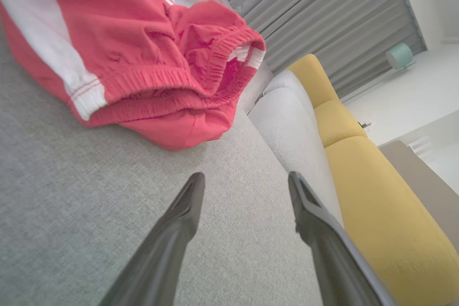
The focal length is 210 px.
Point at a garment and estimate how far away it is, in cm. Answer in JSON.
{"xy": [148, 62], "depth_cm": 13.7}
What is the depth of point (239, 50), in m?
0.216
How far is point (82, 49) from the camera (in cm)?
12.4
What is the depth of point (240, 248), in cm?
21.6
